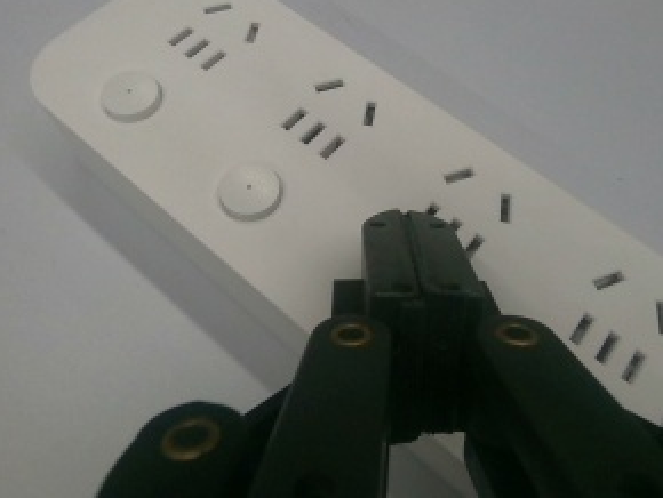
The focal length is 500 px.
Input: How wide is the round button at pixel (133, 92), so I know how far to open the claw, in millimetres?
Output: 15
